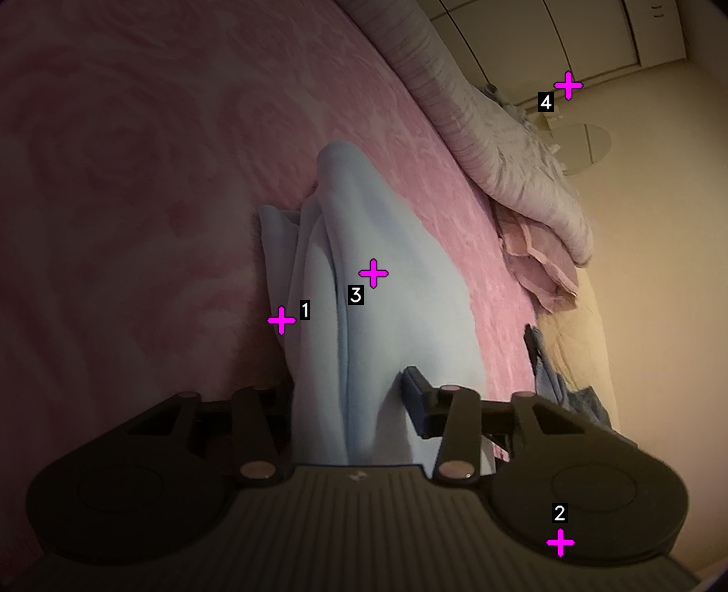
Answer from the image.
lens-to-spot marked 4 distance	154.4 cm.
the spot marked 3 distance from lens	13.9 cm.
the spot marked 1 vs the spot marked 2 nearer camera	The spot marked 2.
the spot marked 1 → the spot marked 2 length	12.8 cm.
